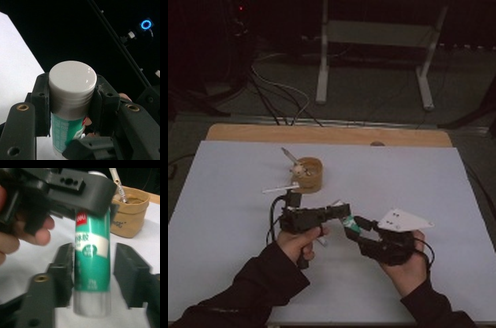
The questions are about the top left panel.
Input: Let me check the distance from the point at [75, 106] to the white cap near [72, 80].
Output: 0.6 inches.
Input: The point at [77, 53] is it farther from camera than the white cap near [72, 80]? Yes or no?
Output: Yes.
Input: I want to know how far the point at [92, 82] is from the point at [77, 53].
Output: 41.3 inches.
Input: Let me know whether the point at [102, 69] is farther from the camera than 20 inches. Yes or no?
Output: Yes.
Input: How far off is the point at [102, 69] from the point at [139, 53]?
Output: 10.6 inches.
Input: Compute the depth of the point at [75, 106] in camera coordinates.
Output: 3.4 inches.
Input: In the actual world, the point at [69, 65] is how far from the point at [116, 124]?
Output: 1.8 inches.
